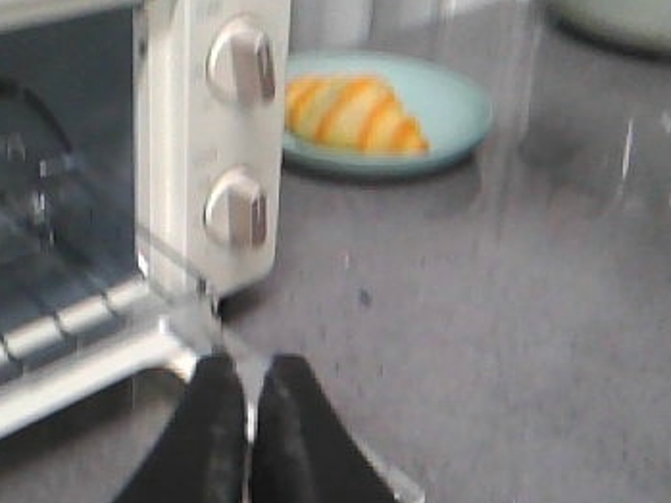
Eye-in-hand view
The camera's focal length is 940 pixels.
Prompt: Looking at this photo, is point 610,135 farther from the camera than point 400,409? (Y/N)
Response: Y

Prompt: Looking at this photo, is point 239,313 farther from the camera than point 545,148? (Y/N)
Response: N

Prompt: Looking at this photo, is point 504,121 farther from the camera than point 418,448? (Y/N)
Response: Y

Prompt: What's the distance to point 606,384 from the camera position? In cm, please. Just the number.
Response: 48.0

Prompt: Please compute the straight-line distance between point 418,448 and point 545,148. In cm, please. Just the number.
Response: 32.7

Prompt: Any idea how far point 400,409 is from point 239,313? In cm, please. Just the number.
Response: 10.9

